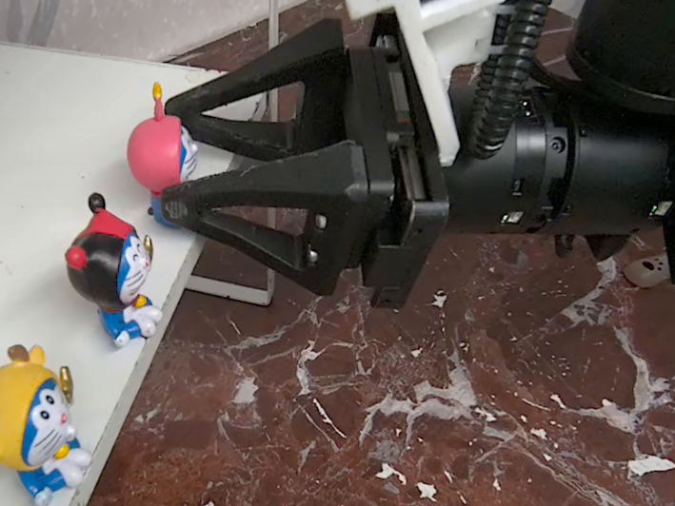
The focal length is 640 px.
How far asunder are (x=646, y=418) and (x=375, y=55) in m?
0.292

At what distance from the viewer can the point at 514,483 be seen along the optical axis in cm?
38.7

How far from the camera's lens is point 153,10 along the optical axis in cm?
69.0

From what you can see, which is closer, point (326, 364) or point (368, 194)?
point (368, 194)

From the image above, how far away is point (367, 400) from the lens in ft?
1.368

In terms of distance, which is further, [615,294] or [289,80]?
[615,294]

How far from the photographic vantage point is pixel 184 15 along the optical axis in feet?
2.356

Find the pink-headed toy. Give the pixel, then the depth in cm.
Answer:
(157, 145), 24.6 cm

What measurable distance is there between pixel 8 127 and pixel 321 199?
0.615 feet

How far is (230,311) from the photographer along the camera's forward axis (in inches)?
17.96

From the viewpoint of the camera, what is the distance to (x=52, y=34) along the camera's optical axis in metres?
0.619

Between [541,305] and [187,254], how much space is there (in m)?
0.303

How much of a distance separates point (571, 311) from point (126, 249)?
36.2 cm

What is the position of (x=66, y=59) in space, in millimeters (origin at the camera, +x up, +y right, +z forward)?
(105, -160, 363)

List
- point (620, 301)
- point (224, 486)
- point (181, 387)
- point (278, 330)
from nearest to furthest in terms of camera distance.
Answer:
point (224, 486)
point (181, 387)
point (278, 330)
point (620, 301)

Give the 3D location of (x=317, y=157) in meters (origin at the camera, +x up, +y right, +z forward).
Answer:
(0.031, -0.010, 0.237)

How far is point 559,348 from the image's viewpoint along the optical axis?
0.460m

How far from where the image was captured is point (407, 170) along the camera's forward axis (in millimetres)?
243
